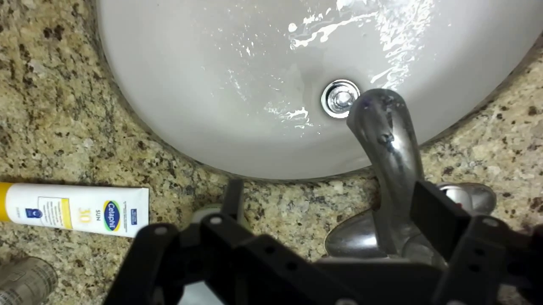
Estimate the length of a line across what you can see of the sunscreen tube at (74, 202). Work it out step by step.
Real size ≈ 4.5 cm
Edges: (73, 229), (75, 185)
Size in pixels = √((75 − 73)² + (229 − 185)²) = 44 px
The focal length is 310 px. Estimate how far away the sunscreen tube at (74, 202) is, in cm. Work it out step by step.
Distance from the camera = focal length × real size / size in pixels = 310 × 4.5 / 44 = 31.7 cm
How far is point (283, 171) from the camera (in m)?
0.306
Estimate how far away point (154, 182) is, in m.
0.308
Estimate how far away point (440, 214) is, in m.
0.135
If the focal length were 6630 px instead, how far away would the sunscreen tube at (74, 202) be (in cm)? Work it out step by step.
Distance from the camera = focal length × real size / size in pixels = 6630 × 4.5 / 44 = 678.1 cm
